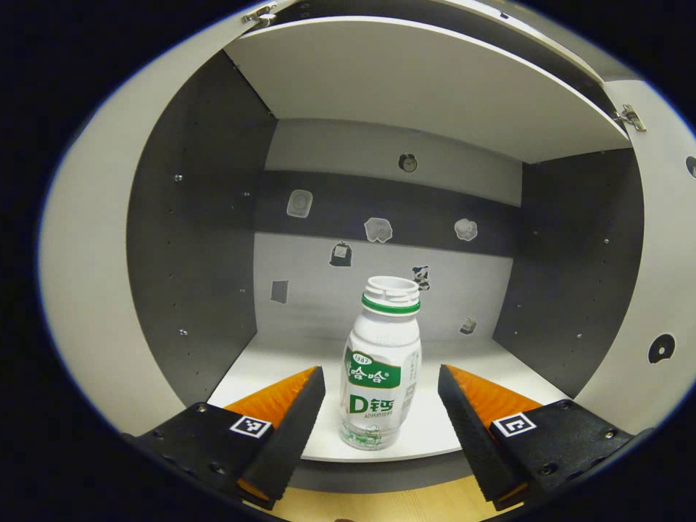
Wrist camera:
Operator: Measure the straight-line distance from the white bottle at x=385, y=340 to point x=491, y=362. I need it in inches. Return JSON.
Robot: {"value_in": 13.6}
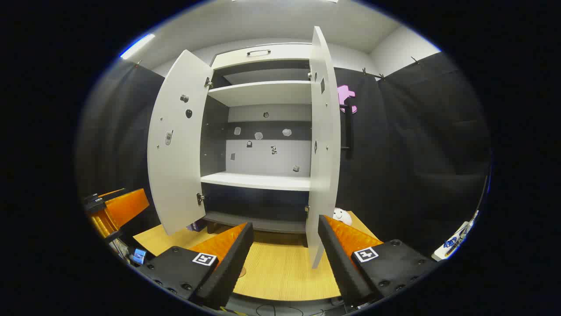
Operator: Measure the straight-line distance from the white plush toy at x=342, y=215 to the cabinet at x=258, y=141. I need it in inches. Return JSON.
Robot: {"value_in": 27.2}
